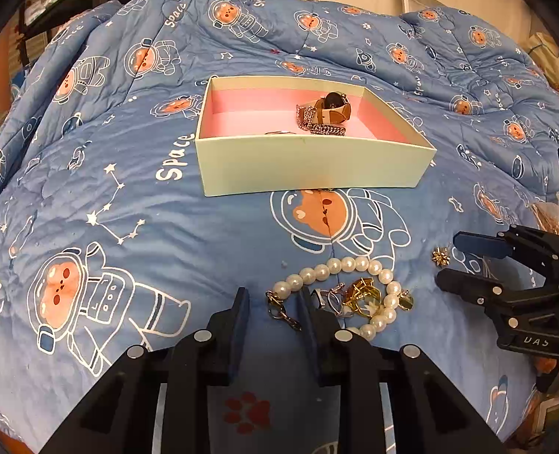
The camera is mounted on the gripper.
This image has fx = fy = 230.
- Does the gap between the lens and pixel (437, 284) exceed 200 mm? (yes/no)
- No
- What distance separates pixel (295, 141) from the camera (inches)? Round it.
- From the viewpoint of this photo, pixel (295, 141) is 5 in away.
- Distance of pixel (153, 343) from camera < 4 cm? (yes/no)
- No
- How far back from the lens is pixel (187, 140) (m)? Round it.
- Relative to the camera, pixel (187, 140) sits at a depth of 0.20 m.
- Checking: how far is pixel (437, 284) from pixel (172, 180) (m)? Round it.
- The distance of pixel (437, 284) from pixel (172, 180) is about 0.21 m.
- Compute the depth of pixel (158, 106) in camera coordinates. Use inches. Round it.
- Pixel (158, 106) appears at a camera distance of 10 in.
